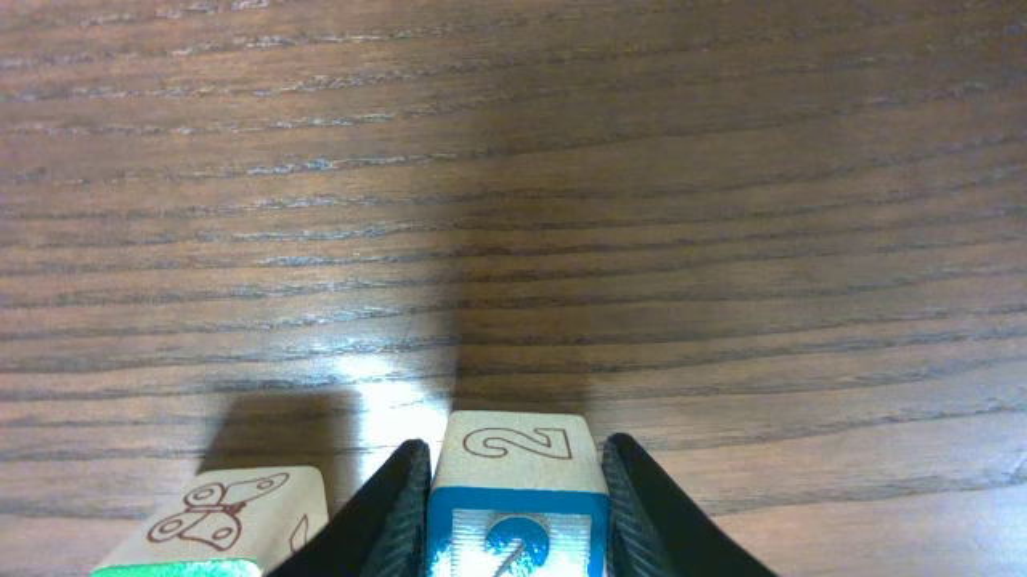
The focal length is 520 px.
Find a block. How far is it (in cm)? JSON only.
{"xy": [519, 502], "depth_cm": 7.7}
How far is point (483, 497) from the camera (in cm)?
7.7
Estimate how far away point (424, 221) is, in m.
0.107
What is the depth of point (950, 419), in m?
0.115
